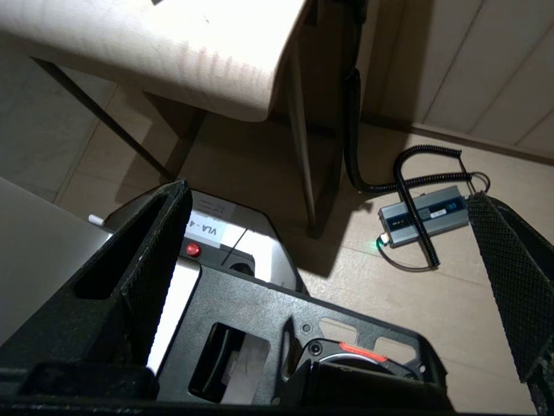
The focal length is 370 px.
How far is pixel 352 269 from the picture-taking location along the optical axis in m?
0.999

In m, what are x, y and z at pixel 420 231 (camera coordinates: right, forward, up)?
(0.378, 0.951, -0.063)

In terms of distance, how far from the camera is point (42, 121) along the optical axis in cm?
121.4

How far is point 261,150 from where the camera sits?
1145 millimetres

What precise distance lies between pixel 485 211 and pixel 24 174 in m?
1.341

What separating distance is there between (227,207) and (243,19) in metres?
0.546

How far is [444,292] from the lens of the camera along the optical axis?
0.933 metres

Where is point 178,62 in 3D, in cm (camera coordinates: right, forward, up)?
(-8.1, 31.5, 12.1)

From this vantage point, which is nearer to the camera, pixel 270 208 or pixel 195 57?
pixel 195 57

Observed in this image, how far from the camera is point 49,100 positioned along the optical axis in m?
1.236

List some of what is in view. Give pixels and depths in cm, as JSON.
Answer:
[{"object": "floor", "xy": [448, 300], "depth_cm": 92.7}]

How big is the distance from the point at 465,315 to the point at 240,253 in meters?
0.589

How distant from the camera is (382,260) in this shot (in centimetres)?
98.8

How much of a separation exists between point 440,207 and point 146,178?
83.9cm

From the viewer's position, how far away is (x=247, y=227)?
815mm

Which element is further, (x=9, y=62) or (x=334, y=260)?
(x=9, y=62)

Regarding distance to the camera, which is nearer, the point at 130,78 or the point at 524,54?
the point at 130,78

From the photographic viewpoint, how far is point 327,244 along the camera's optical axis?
103.0 cm
